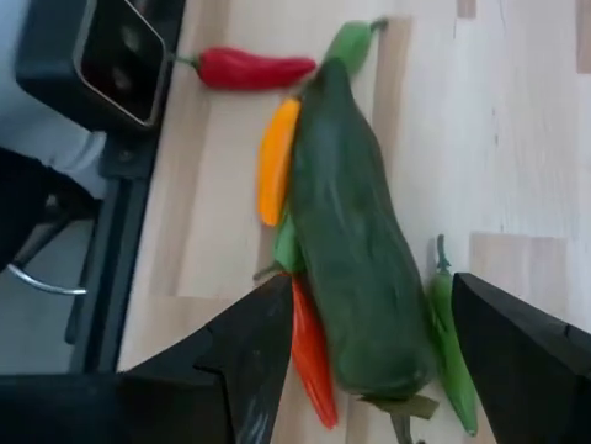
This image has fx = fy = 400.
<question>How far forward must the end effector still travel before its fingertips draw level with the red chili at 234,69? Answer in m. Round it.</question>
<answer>0.09 meters.</answer>
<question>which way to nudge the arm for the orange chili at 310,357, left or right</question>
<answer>For the orange chili at 310,357, it's left.</answer>
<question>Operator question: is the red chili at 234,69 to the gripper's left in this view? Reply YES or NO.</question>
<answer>YES.</answer>
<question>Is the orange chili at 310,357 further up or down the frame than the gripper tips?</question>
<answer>The orange chili at 310,357 is further down in the frame.</answer>
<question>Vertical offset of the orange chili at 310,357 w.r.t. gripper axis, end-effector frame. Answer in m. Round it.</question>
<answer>Jog 0.04 meters down.</answer>
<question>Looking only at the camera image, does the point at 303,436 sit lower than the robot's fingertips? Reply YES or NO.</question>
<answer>YES.</answer>
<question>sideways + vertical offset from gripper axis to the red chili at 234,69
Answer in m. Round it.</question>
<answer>It's 0.06 meters left and 0.06 meters up.</answer>
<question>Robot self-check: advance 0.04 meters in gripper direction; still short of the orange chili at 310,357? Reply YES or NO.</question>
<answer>NO.</answer>
